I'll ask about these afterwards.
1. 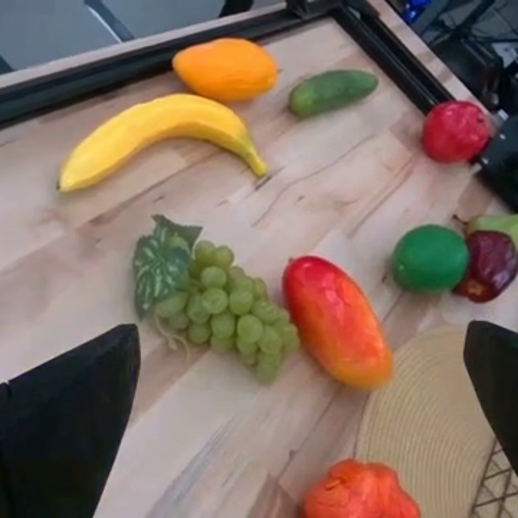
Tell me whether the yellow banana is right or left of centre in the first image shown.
Left
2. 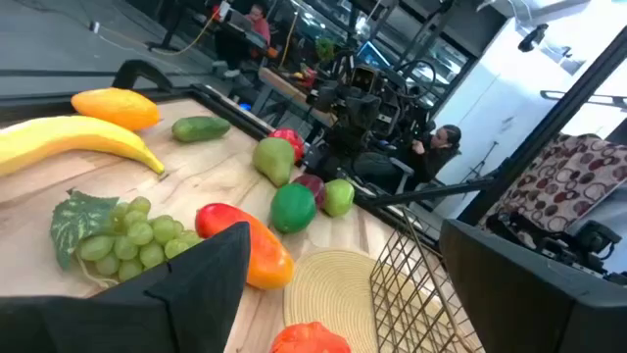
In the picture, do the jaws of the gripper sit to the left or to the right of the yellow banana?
Right
